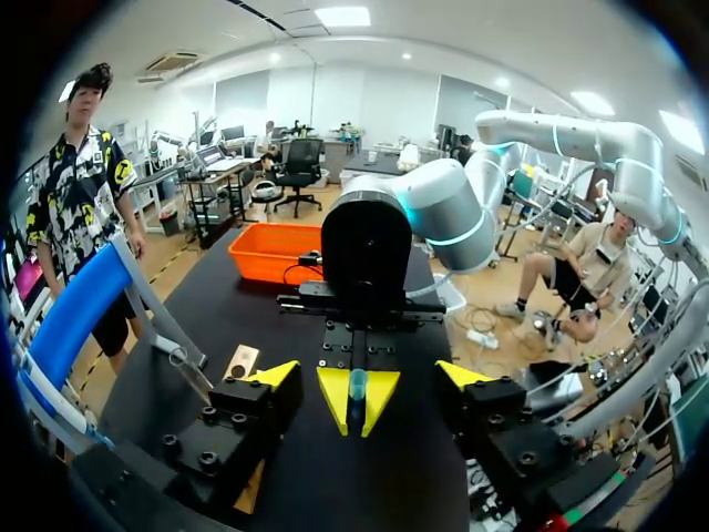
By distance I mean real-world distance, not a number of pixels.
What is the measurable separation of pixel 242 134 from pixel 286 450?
6.153 metres

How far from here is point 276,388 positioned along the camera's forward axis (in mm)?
82

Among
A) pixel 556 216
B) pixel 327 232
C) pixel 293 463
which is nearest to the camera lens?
pixel 327 232

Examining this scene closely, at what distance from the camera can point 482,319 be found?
155.7cm

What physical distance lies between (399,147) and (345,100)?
6.910 feet

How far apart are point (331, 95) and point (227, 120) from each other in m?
2.695

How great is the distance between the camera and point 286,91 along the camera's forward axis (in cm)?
376.9

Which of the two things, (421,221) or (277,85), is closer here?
(421,221)

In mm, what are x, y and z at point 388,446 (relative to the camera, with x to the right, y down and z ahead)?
(34, 251, 284)

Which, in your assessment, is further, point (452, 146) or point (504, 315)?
point (452, 146)

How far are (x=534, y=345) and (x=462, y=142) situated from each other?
4061 millimetres

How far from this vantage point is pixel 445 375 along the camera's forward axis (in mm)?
97

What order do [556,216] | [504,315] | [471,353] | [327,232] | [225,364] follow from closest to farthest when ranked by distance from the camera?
1. [327,232]
2. [225,364]
3. [471,353]
4. [504,315]
5. [556,216]

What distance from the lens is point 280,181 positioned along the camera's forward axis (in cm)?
243.1

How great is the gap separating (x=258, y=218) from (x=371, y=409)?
2.858m

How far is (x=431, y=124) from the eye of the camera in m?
4.144

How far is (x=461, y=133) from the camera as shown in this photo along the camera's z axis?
420.1 centimetres

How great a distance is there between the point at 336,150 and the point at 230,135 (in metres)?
3.142

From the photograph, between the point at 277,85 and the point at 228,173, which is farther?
the point at 277,85

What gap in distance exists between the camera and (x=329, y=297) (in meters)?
0.179

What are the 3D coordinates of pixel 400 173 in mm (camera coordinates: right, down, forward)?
(260, -775, 1632)

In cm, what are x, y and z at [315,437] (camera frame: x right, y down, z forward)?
(-7.5, 23.8, 28.6)

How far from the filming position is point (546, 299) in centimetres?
184.6
